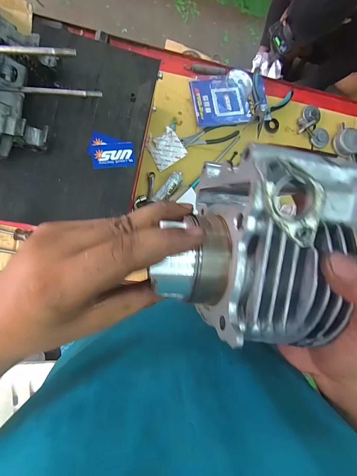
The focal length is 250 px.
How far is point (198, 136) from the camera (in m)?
0.644
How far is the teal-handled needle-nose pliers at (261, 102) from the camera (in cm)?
66.5
